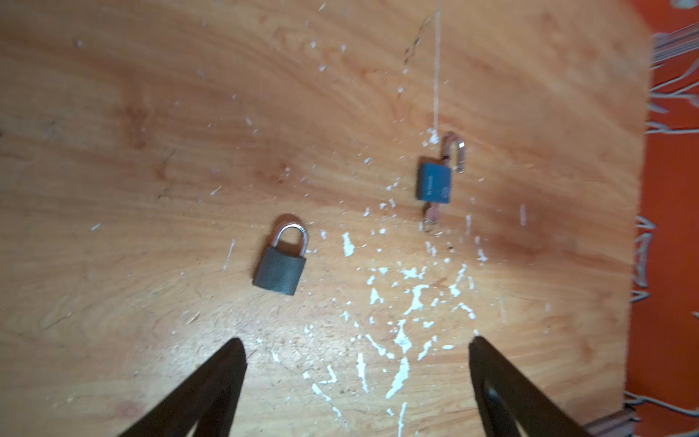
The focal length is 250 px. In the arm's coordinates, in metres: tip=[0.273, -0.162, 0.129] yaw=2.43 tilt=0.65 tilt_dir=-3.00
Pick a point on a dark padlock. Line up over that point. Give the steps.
Dark padlock: pixel (280, 269)
Where the gripper would land: (291, 283)
Gap right in the picture ≈ -0.008 m
Gap up in the picture ≈ 0.011 m
Picture right, in the arm's axes = (cos(yaw), sin(yaw)) = (cos(2.43), sin(2.43)) = (-0.757, 0.653)
Picture up, in the arm's axes = (-sin(yaw), cos(yaw)) = (-0.653, -0.757)
Move = gap right · picture right + gap up · picture up = -0.008 · (-0.757, 0.653) + 0.011 · (-0.653, -0.757) = (-0.001, -0.014) m
Goal = tip + move = (0.273, -0.162) + (-0.001, -0.014) = (0.272, -0.176) m
Distance to move = √((-0.001)² + (-0.014)²) = 0.014 m
Lined up before the move (within 0.02 m)? 0.014 < 0.02, so yes
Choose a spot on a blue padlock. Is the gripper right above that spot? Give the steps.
Blue padlock: pixel (433, 173)
Where the gripper would land: (291, 283)
Gap right in the picture ≈ 0.137 m
Gap up in the picture ≈ 0.086 m
Picture right, in the arm's axes = (cos(yaw), sin(yaw)) = (cos(2.43), sin(2.43)) = (-0.757, 0.653)
Picture up, in the arm's axes = (-sin(yaw), cos(yaw)) = (-0.653, -0.757)
Move = gap right · picture right + gap up · picture up = 0.137 · (-0.757, 0.653) + 0.086 · (-0.653, -0.757) = (-0.160, 0.024) m
Goal = tip + move = (0.273, -0.162) + (-0.160, 0.024) = (0.113, -0.138) m
Distance to move = √((-0.160)² + 0.024²) = 0.162 m
Lined up (within 0.02 m)? 0.162 ≥ 0.02, so no
